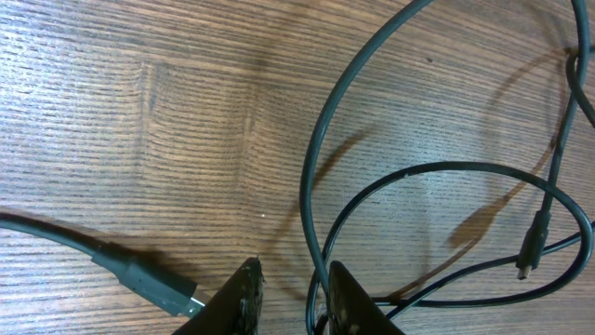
Would you say point (149, 269) lies more than 7.4 inches from where the camera is? (yes/no) No.
Give me the range from the camera to point (568, 126). Answer in inches. Around 6.9 inches.
What's the camera's distance to point (566, 258)? Answer in inches. Around 8.1 inches.
What distance separates point (236, 301) from the camera? Answer in inches. Around 2.6 inches.
